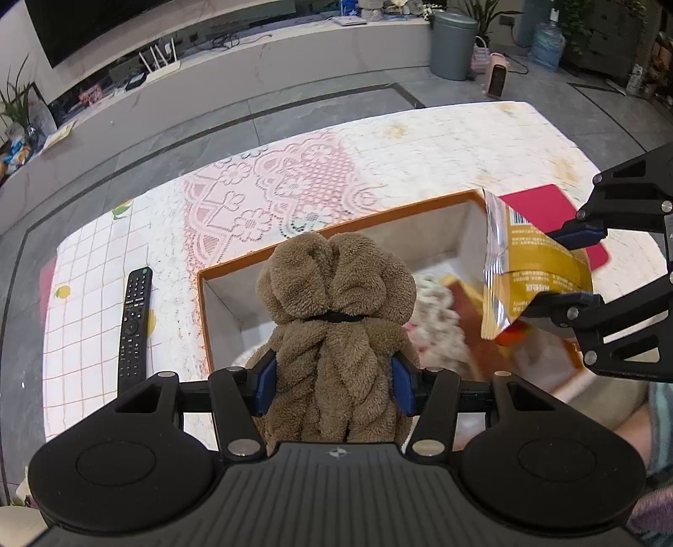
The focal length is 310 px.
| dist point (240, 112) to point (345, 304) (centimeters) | 154.7 |
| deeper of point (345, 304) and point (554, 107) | point (554, 107) |
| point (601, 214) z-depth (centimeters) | 12.7 |
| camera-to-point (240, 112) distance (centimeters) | 133.2 |
